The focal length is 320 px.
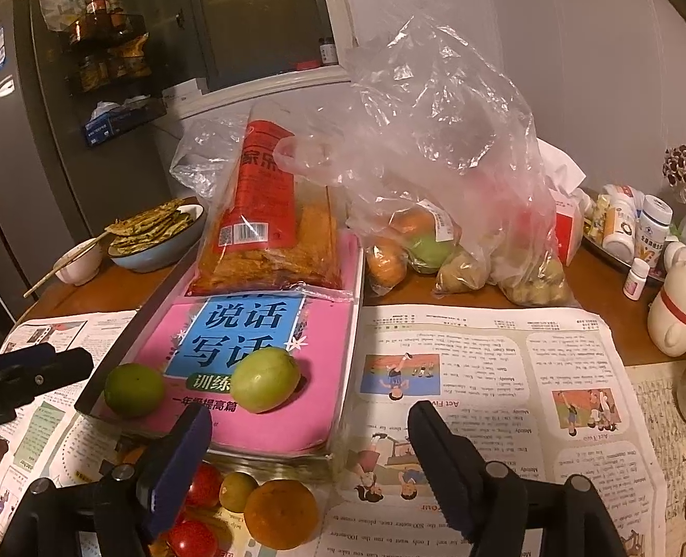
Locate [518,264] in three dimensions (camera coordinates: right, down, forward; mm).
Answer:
(163, -18, 264)

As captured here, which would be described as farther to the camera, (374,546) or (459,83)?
(459,83)

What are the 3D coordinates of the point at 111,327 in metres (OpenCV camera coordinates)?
(-0.299, 0.055, 0.331)

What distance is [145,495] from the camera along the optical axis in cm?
5.1

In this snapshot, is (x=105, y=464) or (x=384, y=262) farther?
(x=384, y=262)

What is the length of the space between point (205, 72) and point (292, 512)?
153.8cm

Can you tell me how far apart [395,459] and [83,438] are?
27.3 centimetres

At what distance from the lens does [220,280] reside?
12.82 inches

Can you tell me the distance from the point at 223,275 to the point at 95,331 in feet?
0.69

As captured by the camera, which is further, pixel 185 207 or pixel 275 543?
pixel 185 207

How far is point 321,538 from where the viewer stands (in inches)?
5.44

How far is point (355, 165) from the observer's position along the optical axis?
29.1 cm

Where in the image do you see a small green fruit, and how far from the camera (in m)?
[239,491], 0.145 m

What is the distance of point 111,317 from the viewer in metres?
0.35

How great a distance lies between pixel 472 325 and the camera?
27.2cm

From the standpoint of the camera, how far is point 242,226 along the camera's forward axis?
1.021 ft

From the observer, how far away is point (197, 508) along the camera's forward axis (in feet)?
0.49

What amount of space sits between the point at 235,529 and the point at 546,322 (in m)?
0.31
